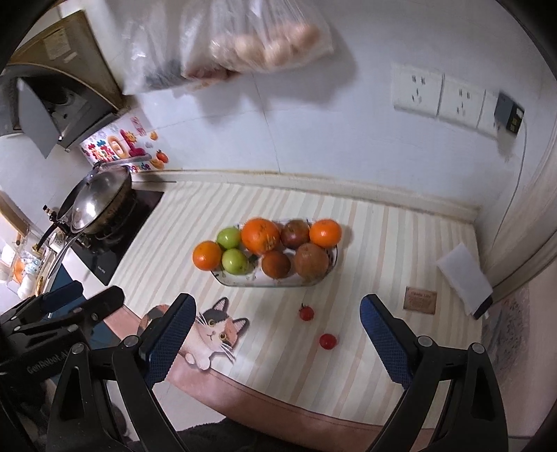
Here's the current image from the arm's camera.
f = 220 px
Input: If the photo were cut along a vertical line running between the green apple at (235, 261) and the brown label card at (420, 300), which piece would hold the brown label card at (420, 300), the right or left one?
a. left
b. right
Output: b
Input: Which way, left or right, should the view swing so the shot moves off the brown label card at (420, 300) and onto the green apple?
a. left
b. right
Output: a
